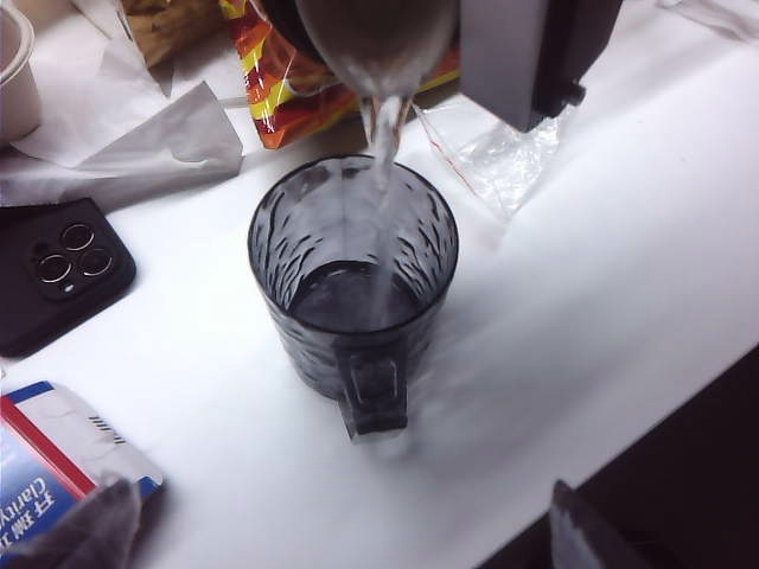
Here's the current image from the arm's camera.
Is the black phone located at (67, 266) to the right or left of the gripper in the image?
left

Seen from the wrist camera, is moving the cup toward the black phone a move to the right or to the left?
left

